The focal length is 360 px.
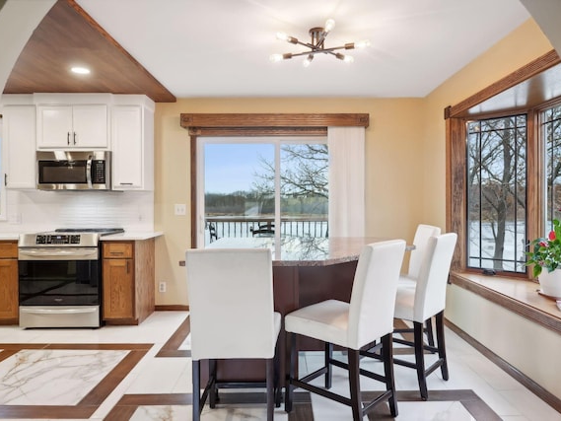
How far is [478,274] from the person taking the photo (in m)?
3.24

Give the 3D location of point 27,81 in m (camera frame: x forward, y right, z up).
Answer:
(3.31, -2.32, 1.18)

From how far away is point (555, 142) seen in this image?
8.84ft

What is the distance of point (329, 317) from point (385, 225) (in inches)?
96.8

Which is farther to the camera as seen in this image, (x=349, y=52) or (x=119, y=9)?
(x=349, y=52)

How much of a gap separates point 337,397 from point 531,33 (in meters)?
2.54

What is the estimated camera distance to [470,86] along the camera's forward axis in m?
3.04

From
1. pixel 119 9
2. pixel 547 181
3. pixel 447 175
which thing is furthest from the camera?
pixel 447 175

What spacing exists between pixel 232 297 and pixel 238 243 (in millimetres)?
1088

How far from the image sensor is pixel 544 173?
2801 mm

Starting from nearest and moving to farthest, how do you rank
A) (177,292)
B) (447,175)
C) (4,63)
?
(4,63), (447,175), (177,292)

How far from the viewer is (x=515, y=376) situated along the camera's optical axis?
2388 mm

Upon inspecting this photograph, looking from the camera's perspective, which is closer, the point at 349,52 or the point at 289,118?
the point at 349,52

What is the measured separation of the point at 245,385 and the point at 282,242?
3.38 feet

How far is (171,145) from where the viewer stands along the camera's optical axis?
13.5 feet

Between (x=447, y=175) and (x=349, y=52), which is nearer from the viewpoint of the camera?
(x=349, y=52)

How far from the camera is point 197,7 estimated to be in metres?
2.20

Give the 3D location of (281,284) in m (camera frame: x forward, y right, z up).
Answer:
(2.12, 0.01, -0.44)

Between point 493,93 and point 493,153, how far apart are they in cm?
71

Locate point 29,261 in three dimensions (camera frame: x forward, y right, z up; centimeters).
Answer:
(347, -242, -49)

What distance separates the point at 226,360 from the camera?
7.13ft

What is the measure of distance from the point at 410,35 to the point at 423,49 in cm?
30

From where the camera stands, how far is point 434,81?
3.51 metres
